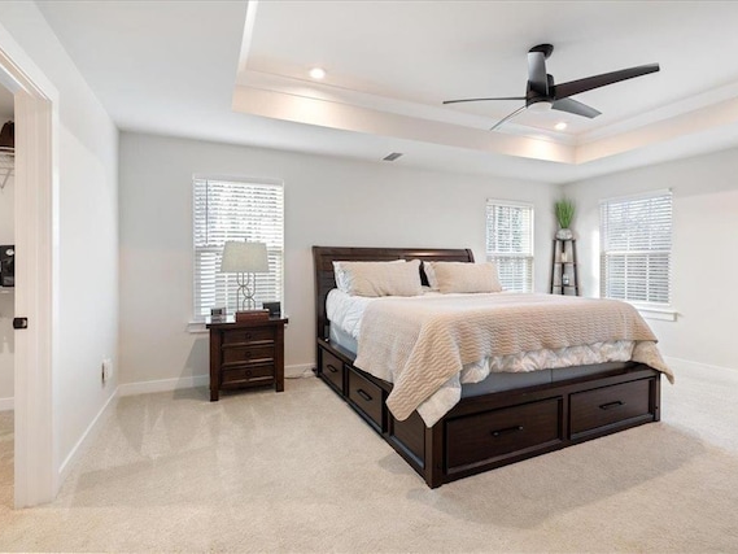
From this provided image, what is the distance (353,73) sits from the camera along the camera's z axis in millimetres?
3033

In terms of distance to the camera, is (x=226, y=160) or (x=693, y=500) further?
(x=226, y=160)

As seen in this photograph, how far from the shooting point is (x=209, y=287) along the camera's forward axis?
3849 mm

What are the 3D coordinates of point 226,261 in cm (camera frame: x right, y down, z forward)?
(-126, -14, 342)

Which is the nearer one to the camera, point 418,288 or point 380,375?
point 380,375

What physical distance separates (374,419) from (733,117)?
393 cm

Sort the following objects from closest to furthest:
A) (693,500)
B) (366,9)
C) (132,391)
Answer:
1. (693,500)
2. (366,9)
3. (132,391)

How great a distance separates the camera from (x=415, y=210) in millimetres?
4765

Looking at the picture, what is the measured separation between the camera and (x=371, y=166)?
4.50 m

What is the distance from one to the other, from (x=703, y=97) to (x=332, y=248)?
3.72 meters

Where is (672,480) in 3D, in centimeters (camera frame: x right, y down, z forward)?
(165, 110, 204)

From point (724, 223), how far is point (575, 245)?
180 cm

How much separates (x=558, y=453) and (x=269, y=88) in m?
3.38

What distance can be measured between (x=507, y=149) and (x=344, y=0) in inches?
105

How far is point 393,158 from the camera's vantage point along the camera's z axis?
4326mm

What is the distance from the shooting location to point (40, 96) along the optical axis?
187 cm

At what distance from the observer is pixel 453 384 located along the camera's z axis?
202cm

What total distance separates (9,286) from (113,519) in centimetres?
227

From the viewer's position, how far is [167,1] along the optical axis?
5.93 ft

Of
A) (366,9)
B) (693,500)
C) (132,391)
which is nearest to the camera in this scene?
(693,500)

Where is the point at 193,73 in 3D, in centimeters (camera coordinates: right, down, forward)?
(-111, -130, 247)

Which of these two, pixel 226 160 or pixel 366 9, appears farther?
pixel 226 160

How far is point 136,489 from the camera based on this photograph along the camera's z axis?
2018mm
